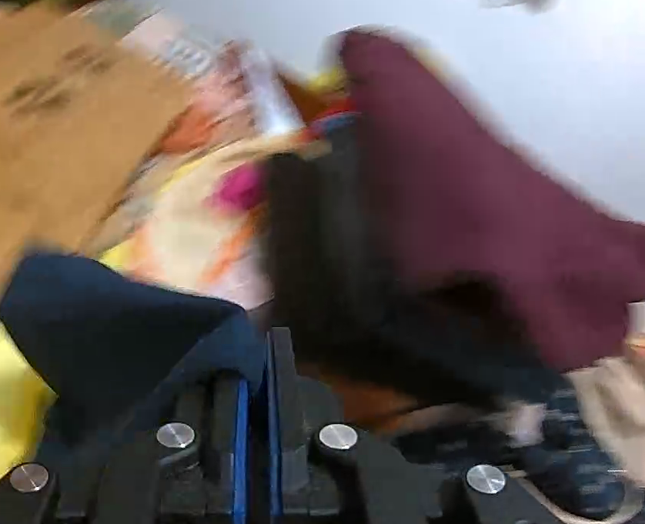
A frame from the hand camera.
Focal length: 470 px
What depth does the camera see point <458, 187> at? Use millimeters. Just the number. 233
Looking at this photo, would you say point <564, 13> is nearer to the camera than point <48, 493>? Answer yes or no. No.
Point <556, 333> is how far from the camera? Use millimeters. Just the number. 224
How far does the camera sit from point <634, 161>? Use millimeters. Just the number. 1329
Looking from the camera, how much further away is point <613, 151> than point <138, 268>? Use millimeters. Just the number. 964
